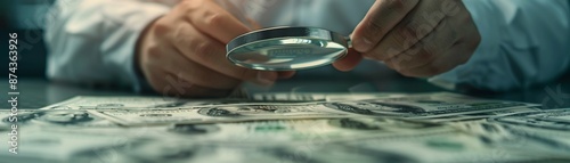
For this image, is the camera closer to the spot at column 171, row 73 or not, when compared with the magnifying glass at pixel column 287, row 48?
No.

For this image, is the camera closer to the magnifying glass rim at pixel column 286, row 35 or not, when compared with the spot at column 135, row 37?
Yes.

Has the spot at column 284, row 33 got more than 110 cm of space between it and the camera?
No.

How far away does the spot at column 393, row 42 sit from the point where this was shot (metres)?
0.558 m.

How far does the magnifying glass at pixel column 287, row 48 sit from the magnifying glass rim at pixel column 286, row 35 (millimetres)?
36 mm.

